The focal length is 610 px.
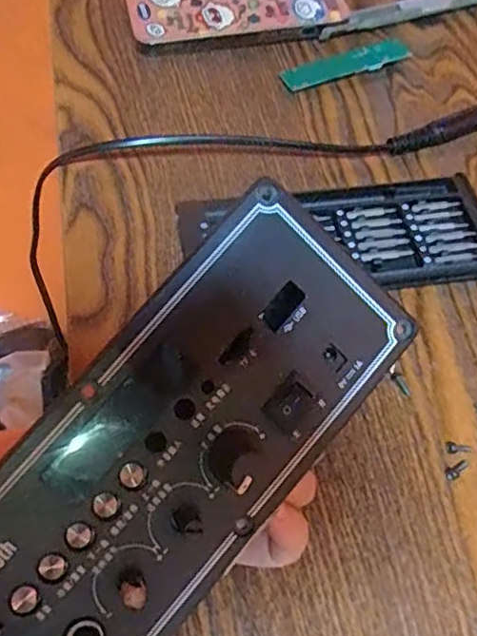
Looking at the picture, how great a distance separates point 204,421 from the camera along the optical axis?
6.49 inches

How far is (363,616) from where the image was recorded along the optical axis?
227 millimetres

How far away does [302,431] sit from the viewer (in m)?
0.172

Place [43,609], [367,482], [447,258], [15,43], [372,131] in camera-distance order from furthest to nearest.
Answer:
[15,43] → [372,131] → [447,258] → [367,482] → [43,609]

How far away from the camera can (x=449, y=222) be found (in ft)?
1.022

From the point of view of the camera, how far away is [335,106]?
1.219 ft

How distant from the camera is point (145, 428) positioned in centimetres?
16.0

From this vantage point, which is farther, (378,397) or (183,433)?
(378,397)

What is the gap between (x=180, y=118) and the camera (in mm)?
356

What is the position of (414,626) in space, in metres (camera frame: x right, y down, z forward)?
(0.065, 0.114, 0.226)

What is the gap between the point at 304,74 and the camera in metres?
0.374

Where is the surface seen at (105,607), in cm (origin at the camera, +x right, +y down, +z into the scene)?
(-3.5, 7.5, 15.9)

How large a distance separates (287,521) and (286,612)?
5.2 centimetres

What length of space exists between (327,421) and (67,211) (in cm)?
20.3

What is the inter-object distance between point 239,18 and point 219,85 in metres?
0.052

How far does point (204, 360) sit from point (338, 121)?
249 millimetres

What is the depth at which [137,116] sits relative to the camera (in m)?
0.352

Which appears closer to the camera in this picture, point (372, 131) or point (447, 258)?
point (447, 258)

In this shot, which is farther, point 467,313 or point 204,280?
point 467,313

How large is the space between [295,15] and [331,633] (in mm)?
349

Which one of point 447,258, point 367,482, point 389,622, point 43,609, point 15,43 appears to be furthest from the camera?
point 15,43

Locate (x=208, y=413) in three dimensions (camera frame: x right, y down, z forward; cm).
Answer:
(-0.8, 2.6, 16.5)
